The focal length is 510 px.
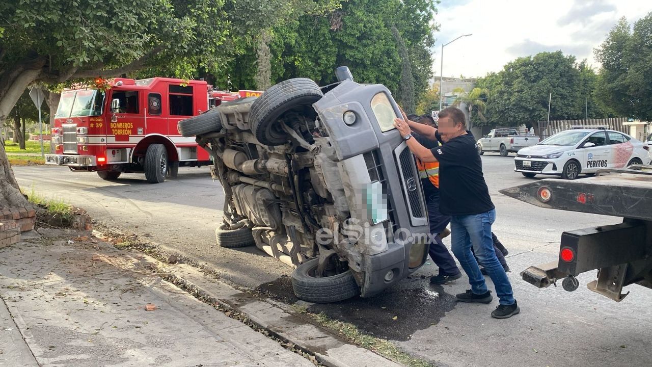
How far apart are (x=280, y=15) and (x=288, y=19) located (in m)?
6.39

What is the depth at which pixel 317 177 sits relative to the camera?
4316 millimetres

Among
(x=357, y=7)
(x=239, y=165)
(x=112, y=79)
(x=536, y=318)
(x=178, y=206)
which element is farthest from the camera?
(x=357, y=7)

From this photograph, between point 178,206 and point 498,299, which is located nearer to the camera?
point 498,299

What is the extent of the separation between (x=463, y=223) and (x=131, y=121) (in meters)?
11.8

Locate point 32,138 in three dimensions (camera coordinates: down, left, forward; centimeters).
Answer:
(-516, 3355, 5878)

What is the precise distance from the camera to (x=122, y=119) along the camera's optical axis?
45.4 ft

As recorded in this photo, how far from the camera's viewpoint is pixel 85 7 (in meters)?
6.79

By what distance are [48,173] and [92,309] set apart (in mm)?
14813

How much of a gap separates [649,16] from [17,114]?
3748 centimetres

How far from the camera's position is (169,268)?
5.79 meters

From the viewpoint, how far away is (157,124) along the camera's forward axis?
47.6ft

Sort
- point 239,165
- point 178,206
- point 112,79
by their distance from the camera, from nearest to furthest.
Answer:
1. point 239,165
2. point 178,206
3. point 112,79

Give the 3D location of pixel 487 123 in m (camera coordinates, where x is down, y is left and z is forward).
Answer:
(-5.61, -15.03, 47.72)

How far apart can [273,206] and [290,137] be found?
43.3 inches

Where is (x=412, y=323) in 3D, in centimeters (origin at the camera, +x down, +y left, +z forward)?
(113, -70, 416)

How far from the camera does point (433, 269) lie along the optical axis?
5.64 meters

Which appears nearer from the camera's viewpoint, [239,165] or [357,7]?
[239,165]

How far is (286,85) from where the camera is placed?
4.21 meters

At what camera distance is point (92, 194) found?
11781 mm

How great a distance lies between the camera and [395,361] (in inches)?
136

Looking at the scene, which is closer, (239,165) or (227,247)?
(239,165)

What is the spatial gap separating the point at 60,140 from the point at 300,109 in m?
12.4
